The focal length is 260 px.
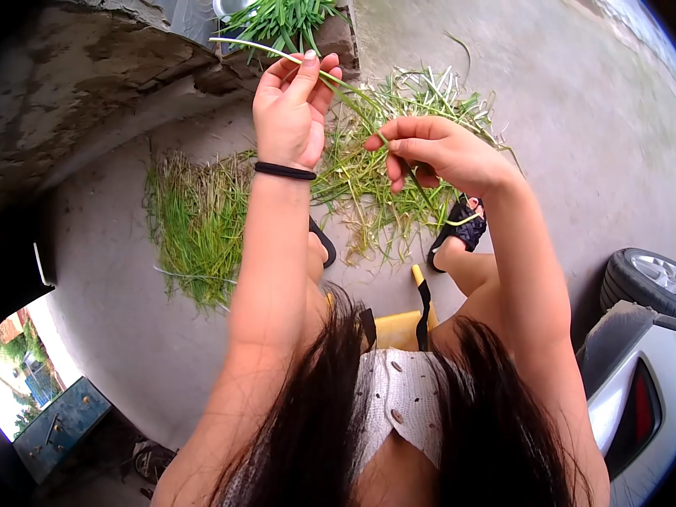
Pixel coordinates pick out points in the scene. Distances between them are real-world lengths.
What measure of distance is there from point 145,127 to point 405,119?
3.077 ft

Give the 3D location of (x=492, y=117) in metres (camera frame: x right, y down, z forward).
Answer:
(0.458, -0.401, 0.585)

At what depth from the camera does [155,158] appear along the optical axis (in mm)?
806

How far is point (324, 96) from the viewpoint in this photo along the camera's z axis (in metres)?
0.218

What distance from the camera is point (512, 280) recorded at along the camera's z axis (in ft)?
0.719

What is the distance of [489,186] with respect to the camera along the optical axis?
0.191 m

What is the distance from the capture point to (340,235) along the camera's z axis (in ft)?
2.535

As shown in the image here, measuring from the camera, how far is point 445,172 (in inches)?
7.91

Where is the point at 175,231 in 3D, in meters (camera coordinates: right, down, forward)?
(-0.612, -0.083, 0.835)

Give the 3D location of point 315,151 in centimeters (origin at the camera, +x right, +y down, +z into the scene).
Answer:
(-2.0, -9.3, 22.1)

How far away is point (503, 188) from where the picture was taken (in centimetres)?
18.8

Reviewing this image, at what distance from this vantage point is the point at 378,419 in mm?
202

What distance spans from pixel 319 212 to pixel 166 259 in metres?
0.702

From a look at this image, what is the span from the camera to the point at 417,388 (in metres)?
0.255
